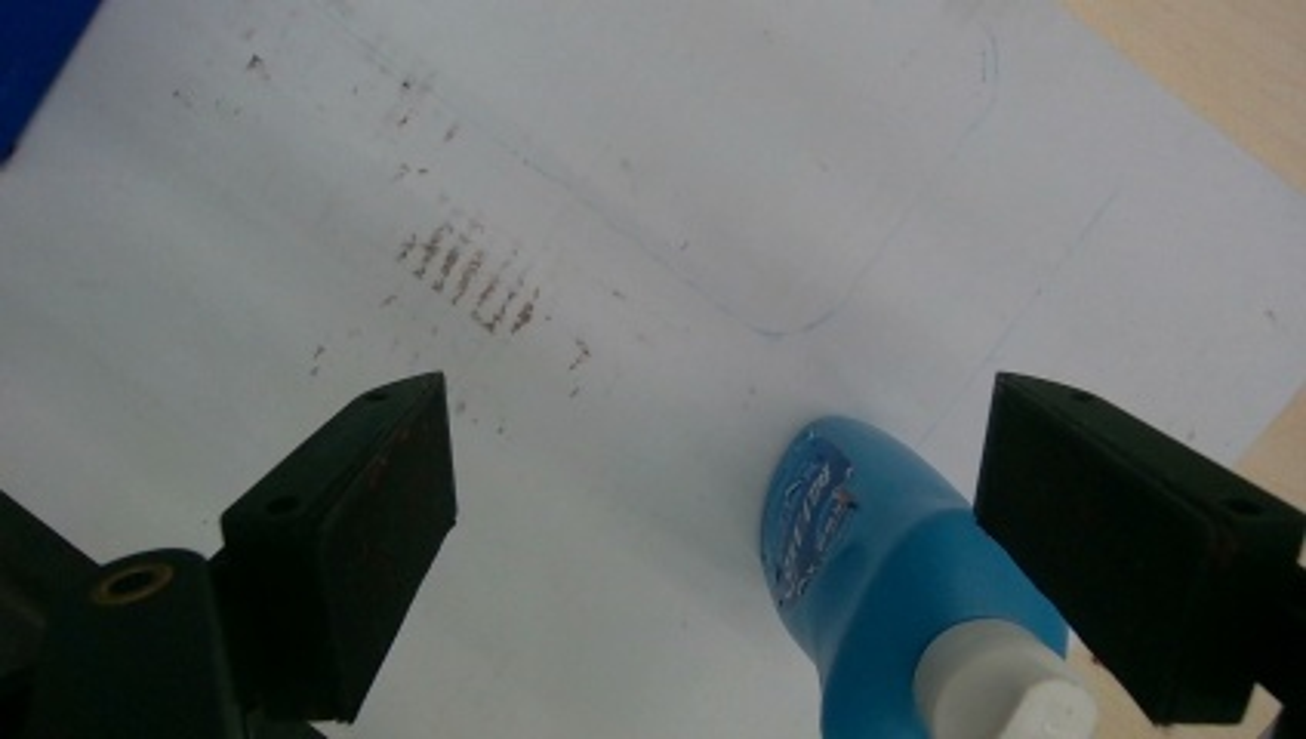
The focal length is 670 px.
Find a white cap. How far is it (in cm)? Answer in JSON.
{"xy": [999, 691], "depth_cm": 13.1}
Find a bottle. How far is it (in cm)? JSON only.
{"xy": [919, 617], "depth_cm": 15.7}
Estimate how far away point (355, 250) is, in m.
0.328
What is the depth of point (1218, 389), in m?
0.314
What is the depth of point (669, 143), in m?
0.317
